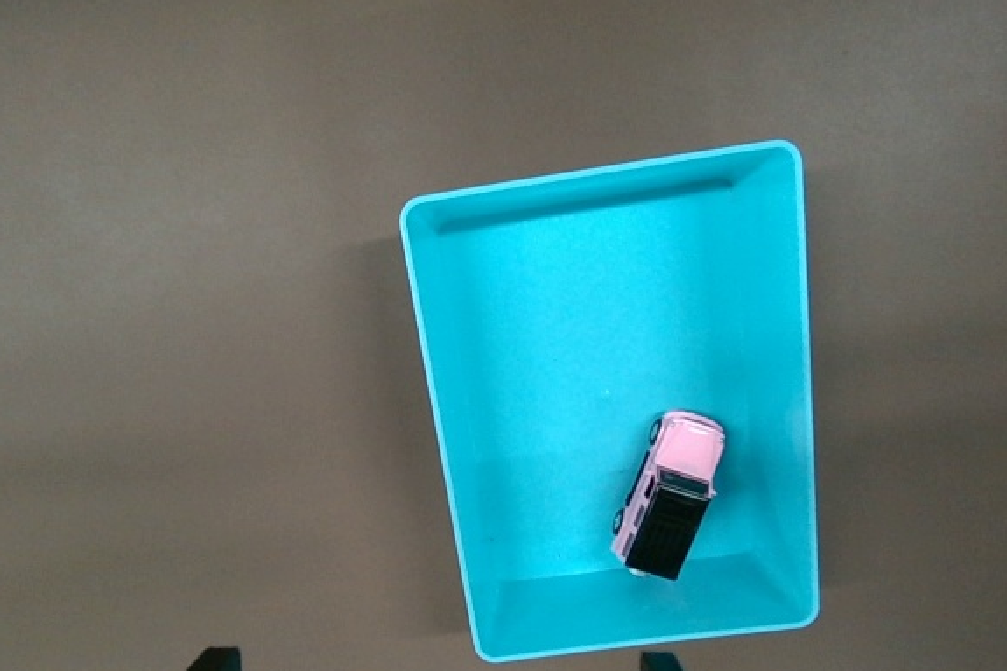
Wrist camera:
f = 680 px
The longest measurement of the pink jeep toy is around 12.8 cm.
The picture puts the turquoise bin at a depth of 51.6 cm.
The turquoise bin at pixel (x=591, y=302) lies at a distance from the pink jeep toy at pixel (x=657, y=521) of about 17.1 cm.
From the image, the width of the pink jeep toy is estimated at 5.7 cm.
